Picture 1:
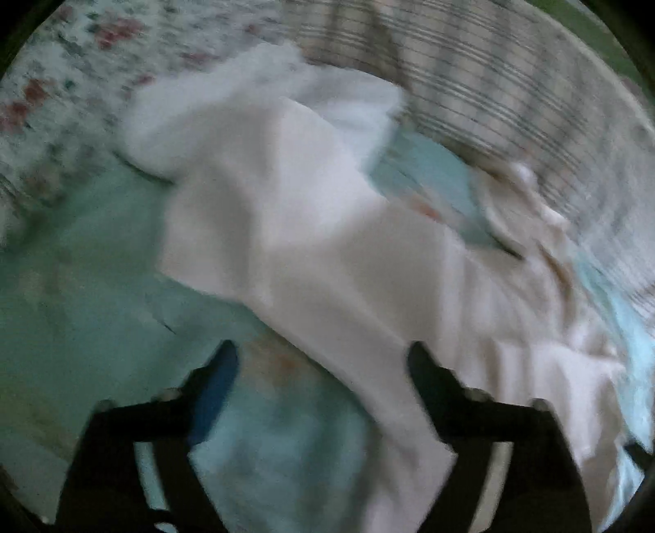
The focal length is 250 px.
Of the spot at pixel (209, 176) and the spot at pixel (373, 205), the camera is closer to the spot at pixel (209, 176).
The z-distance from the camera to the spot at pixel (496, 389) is 176 millimetres.
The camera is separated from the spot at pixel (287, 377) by 169 millimetres.
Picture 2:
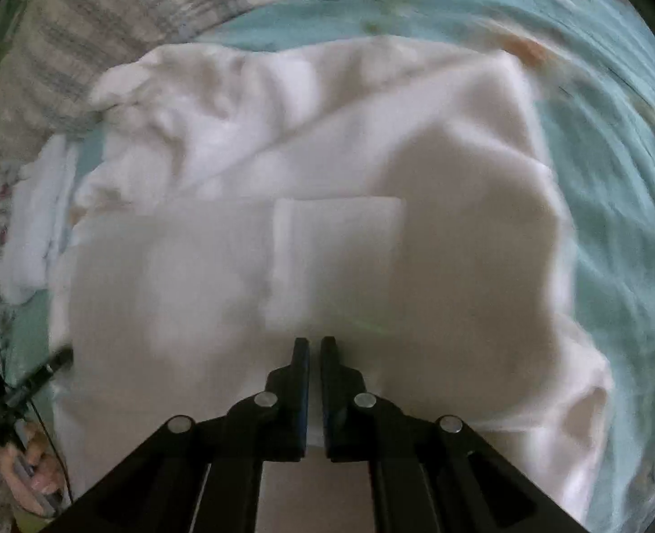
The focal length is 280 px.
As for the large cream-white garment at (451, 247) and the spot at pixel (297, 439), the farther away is the large cream-white garment at (451, 247).
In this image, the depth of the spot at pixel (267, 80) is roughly 189 millimetres.
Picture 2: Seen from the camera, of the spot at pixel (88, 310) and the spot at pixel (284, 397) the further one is the spot at pixel (88, 310).
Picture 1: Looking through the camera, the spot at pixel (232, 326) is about 184 millimetres away.
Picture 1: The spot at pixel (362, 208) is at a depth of 236 millimetres.
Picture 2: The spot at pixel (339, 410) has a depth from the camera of 78 millimetres.
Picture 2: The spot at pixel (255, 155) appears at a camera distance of 180 millimetres.
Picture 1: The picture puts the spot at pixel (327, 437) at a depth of 147 millimetres.
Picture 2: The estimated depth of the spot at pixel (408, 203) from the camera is 136 millimetres.
